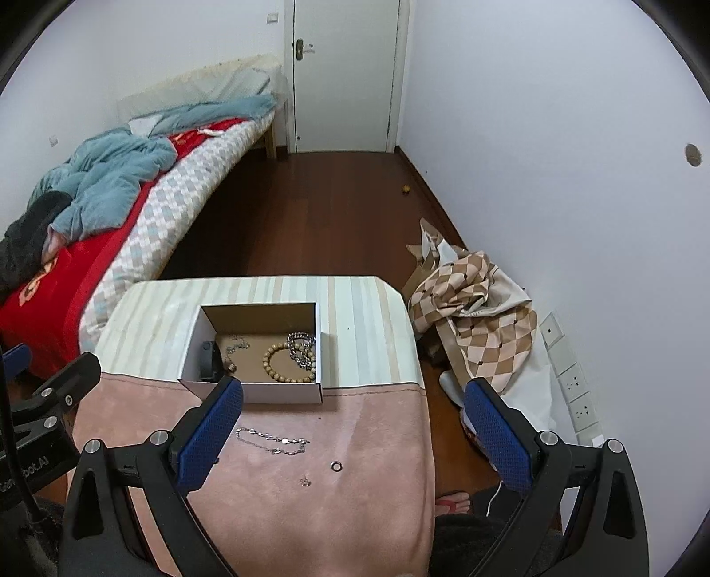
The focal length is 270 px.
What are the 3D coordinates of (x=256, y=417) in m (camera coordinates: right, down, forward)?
(-0.129, 0.155, 0.329)

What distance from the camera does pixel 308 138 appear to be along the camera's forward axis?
202.9cm

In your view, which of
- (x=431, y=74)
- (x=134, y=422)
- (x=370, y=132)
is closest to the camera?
(x=134, y=422)

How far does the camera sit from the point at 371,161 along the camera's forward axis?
2.005 meters

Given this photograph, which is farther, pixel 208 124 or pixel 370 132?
pixel 370 132

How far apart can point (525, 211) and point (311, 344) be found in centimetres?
79.7

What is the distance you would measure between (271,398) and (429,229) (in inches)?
34.48

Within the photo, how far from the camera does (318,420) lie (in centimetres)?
33.3

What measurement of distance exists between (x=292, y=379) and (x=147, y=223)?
0.628m

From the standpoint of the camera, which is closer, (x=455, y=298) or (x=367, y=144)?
(x=455, y=298)

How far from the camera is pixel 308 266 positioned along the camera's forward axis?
116.8cm

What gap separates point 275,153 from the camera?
2005 millimetres

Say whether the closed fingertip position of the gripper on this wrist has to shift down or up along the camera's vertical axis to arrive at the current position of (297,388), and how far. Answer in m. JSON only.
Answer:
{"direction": "down", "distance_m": 0.064}

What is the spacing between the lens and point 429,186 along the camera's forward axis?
1581 mm

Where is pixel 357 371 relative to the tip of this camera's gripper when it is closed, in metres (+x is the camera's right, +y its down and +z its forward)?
(0.005, 0.063, 0.254)

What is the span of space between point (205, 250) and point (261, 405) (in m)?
1.135

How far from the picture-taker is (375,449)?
31.1cm

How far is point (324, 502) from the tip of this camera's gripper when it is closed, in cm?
24.6

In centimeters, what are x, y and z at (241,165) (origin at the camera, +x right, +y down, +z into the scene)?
(-91.6, -111.1, 191.2)

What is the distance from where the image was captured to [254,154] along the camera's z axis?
6.811 ft

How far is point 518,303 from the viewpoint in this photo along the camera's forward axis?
66.4 centimetres

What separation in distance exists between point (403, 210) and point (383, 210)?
0.121m

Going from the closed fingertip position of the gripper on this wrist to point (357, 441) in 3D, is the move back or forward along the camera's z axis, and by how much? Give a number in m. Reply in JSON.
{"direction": "forward", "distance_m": 0.188}

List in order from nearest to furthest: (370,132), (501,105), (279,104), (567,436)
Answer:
(567,436), (501,105), (279,104), (370,132)

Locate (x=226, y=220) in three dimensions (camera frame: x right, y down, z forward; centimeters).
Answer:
(-71.7, -45.6, 138.3)

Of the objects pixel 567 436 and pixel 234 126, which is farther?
pixel 234 126

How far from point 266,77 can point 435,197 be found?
5.000 ft
